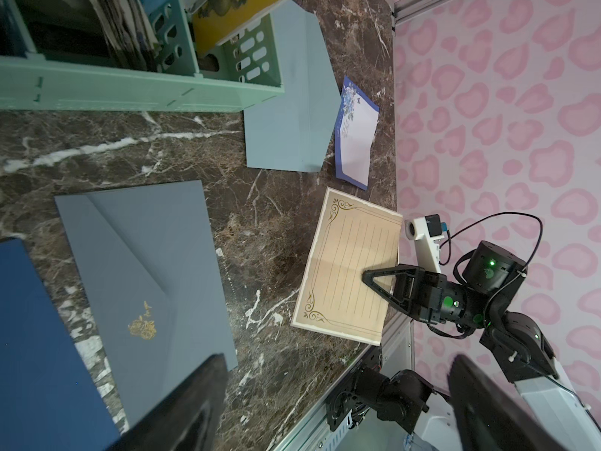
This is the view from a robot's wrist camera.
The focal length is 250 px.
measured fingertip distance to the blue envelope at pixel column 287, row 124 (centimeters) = 32.5
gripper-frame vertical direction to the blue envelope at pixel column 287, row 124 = up
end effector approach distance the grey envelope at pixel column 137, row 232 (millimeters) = 143
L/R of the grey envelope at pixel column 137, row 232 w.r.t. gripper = left
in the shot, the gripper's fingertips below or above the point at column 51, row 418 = above
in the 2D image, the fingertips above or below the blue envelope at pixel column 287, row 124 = below
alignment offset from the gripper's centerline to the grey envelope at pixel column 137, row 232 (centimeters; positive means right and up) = [-18.5, -2.3]
